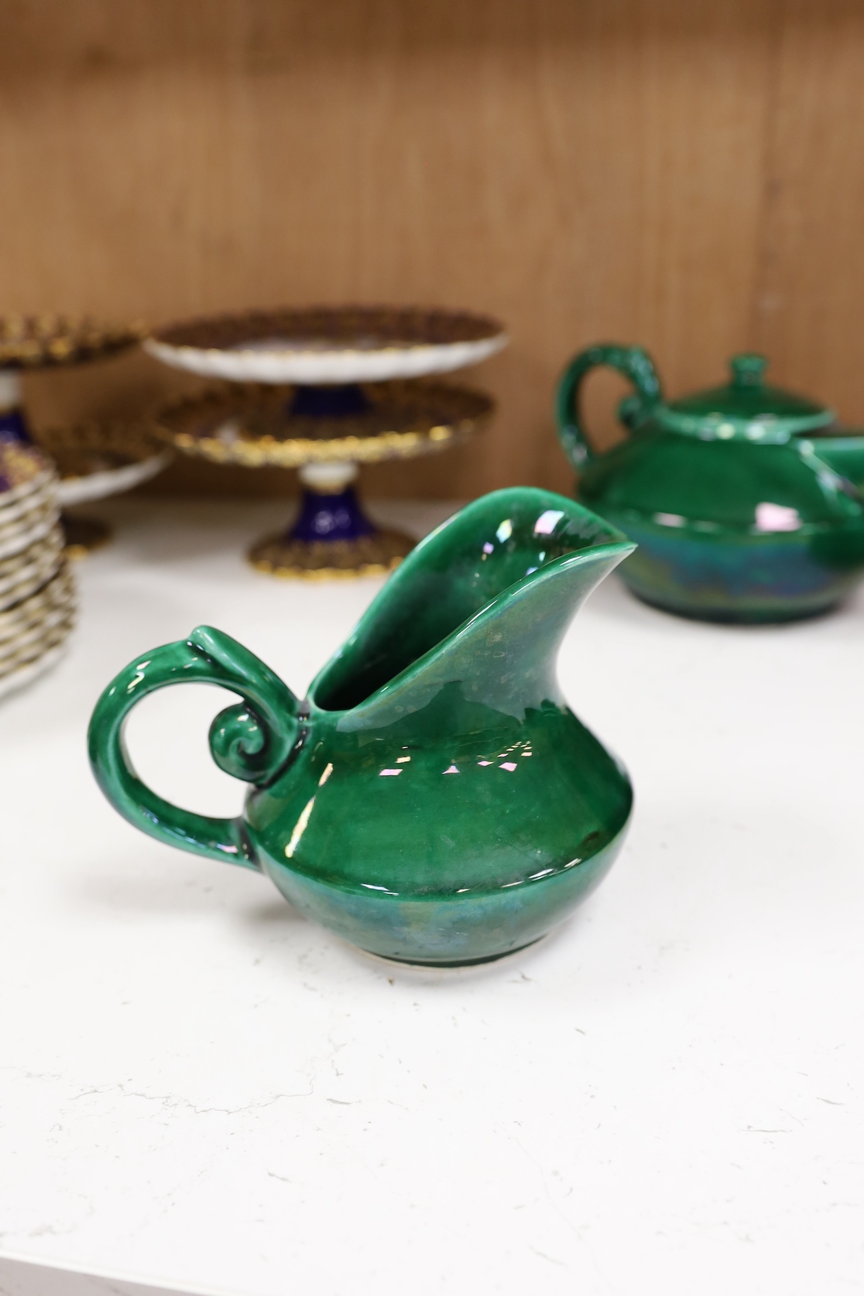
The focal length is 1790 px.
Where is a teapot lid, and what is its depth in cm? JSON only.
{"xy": [744, 409], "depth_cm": 100.3}
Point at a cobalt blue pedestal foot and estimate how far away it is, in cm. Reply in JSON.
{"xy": [330, 540], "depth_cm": 113.3}
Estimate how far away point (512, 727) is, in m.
0.728
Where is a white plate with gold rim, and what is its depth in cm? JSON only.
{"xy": [328, 345], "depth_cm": 116.6}
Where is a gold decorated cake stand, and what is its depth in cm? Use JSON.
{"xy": [328, 412], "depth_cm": 112.8}
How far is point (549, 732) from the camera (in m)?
0.737
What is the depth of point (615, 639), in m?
1.012
